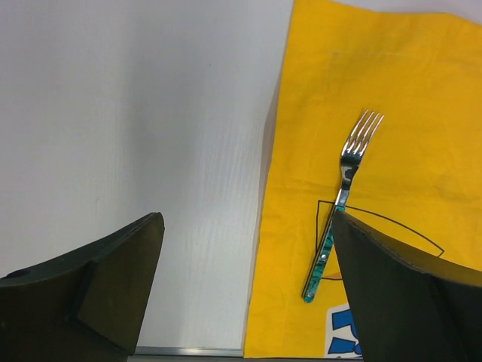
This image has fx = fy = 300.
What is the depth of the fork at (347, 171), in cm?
31.6
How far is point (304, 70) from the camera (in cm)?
28.3
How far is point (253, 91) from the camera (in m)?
0.283
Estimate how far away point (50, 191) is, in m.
0.278
